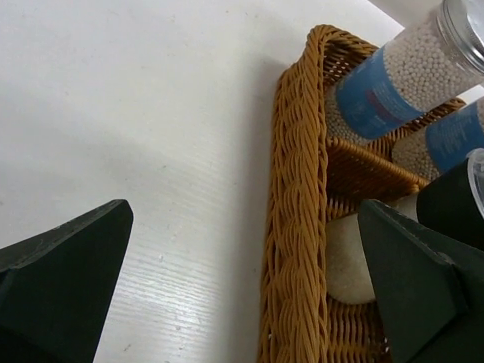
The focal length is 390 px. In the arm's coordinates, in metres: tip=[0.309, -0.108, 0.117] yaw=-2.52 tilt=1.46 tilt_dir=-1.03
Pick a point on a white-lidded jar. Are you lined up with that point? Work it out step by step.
White-lidded jar: pixel (446, 54)
Where the gripper would land if lowered vertically: (149, 274)
Error right in the picture ≈ 0.121 m
Error up in the picture ≈ 0.120 m
Picture right, in the arm's axes = (cos(yaw), sin(yaw)) = (cos(-2.52), sin(-2.52)) = (-0.813, -0.582)
Picture up, in the arm's axes = (-sin(yaw), cos(yaw)) = (0.582, -0.813)
Move = error right · picture right + error up · picture up = 0.121 · (-0.813, -0.582) + 0.120 · (0.582, -0.813) = (-0.029, -0.168) m
Goal = tip + move = (0.309, -0.108) + (-0.029, -0.168) = (0.280, -0.276) m
Length of the move = √((-0.029)² + (-0.168)²) = 0.170 m
Lined up (within 0.02 m)? 0.170 ≥ 0.02, so no
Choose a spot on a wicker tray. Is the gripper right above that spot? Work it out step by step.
Wicker tray: pixel (324, 349)
Where the gripper would land if lowered vertically: (149, 274)
Error right in the picture ≈ 0.074 m
Error up in the picture ≈ -0.041 m
Picture right, in the arm's axes = (cos(yaw), sin(yaw)) = (cos(-2.52), sin(-2.52)) = (-0.813, -0.582)
Picture up, in the arm's axes = (-sin(yaw), cos(yaw)) = (0.582, -0.813)
Move = error right · picture right + error up · picture up = 0.074 · (-0.813, -0.582) + (-0.041) · (0.582, -0.813) = (-0.084, -0.010) m
Goal = tip + move = (0.309, -0.108) + (-0.084, -0.010) = (0.225, -0.118) m
Length of the move = √((-0.084)² + (-0.010)²) = 0.085 m
Lined up (within 0.02 m)? 0.085 ≥ 0.02, so no
